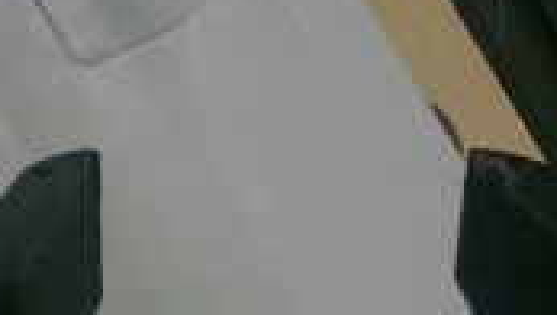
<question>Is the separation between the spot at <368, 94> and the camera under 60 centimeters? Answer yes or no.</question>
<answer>Yes.</answer>
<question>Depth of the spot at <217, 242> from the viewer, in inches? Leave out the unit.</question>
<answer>10.4</answer>
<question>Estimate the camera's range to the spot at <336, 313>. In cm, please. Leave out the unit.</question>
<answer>28.8</answer>
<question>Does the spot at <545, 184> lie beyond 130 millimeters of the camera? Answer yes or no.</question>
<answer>No.</answer>
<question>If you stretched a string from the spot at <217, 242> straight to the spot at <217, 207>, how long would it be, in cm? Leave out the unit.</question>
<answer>1.4</answer>
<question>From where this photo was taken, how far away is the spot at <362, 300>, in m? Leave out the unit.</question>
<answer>0.298</answer>
